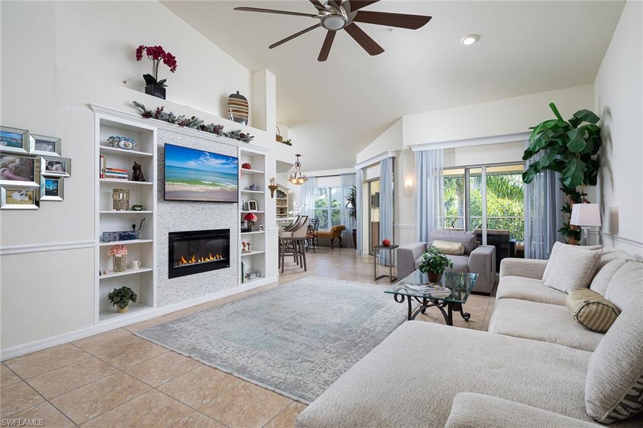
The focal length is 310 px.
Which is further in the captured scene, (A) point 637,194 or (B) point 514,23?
(B) point 514,23

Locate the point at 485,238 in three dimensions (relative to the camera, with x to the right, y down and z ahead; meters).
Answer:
(3.00, 0.45, 5.68)

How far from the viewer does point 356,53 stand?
4352mm

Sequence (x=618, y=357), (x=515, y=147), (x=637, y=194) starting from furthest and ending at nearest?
1. (x=515, y=147)
2. (x=637, y=194)
3. (x=618, y=357)

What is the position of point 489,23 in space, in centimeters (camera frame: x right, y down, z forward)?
(190, -216, 351)

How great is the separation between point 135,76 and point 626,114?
5208mm

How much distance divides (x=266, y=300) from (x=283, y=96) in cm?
378

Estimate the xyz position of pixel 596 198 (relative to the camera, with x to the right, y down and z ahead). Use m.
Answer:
(3.95, -0.22, 4.45)

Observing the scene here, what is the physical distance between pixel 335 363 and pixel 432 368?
1.20 m

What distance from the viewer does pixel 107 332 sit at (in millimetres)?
3086

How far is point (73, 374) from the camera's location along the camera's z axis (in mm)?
2264

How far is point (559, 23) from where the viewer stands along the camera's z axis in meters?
3.41

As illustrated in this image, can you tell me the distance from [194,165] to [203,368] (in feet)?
8.40

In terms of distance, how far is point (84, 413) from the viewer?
1807 mm

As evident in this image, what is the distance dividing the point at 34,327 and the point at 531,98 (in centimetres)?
698

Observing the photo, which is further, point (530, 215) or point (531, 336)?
point (530, 215)

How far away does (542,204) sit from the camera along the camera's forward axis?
5.05 meters

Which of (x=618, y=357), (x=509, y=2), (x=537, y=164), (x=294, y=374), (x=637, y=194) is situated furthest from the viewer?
(x=537, y=164)

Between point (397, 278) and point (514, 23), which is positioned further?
point (397, 278)

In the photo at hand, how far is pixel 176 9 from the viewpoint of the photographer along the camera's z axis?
3980 millimetres

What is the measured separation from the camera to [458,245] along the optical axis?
16.4ft

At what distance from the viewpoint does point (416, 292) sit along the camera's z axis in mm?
2805

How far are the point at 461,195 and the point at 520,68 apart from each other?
2.30 meters
